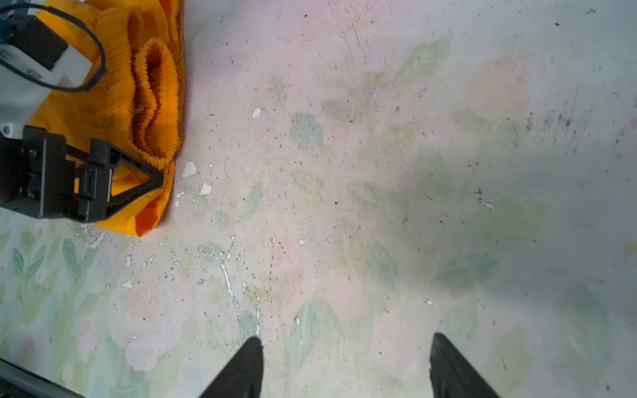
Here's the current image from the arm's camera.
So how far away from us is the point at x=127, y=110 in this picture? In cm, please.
28.0cm

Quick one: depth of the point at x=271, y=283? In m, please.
0.238m

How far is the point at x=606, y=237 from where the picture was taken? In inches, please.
5.7in

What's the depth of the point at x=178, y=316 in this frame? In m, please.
0.278m

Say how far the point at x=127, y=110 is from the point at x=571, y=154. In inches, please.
15.1in

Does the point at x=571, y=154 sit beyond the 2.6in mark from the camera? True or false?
true

